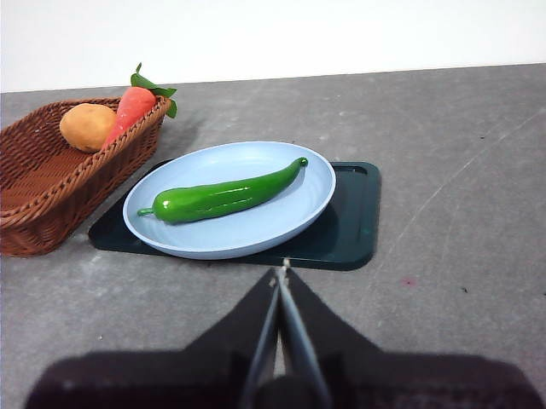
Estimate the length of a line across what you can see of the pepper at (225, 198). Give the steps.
True span ~ 2.9 cm
Edges: (221, 182), (229, 213)
Span in pixels = sqrt((229 - 221)**2 + (213 - 182)**2) = 32 px
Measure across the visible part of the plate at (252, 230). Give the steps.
True span ~ 18.6 cm
Edges: (127, 226), (335, 174)
Span in pixels = sqrt((335 - 127)**2 + (226 - 174)**2) = 214 px
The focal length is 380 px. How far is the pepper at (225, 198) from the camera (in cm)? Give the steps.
Depth = focal length * true span / span in pixels = 380 * 2.9 / 32 = 34.4 cm
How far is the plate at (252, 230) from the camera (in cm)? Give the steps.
Depth = focal length * true span / span in pixels = 380 * 18.6 / 214 = 33.0 cm
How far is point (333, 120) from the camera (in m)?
0.549
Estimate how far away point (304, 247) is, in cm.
32.1
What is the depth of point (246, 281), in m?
0.303
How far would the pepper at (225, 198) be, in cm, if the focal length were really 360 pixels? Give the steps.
Depth = focal length * true span / span in pixels = 360 * 2.9 / 32 = 32.6 cm
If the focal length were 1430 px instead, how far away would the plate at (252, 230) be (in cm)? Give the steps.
Depth = focal length * true span / span in pixels = 1430 * 18.6 / 214 = 124.3 cm
